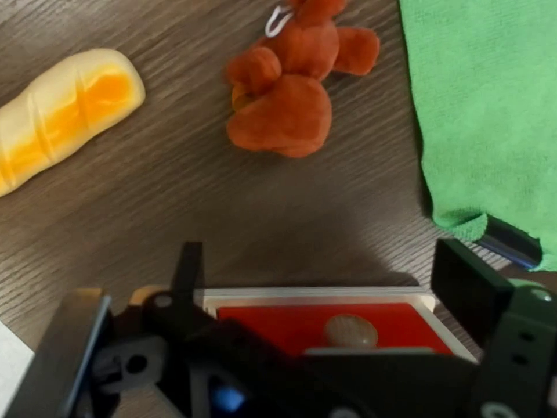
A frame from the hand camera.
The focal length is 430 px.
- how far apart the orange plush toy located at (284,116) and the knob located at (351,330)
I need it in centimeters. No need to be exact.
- Approximately 10 centimeters.
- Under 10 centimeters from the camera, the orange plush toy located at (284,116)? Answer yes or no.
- No.
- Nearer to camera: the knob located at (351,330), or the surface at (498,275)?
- The surface at (498,275).
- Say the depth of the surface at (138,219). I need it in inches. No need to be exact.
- Approximately 9 inches.
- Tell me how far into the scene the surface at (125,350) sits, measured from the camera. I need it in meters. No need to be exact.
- Approximately 0.11 meters.
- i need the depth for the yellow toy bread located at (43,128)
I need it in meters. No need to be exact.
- Approximately 0.18 meters.
